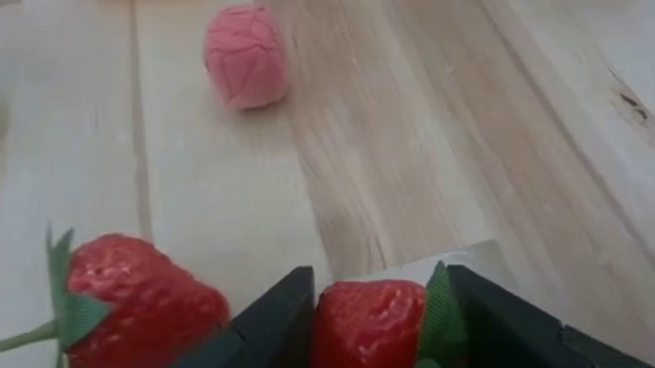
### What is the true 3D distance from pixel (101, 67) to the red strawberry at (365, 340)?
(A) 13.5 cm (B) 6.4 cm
A

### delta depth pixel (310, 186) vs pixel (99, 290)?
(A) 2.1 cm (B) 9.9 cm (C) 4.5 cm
C

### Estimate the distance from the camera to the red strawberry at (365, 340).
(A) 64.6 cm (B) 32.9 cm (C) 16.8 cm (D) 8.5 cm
D

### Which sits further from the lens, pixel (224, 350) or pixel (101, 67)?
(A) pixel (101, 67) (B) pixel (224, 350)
A

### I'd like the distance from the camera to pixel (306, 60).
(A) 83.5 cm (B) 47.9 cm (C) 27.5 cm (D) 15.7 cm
D

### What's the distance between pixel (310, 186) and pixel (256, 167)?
1.7 cm

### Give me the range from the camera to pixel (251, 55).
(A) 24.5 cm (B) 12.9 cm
B

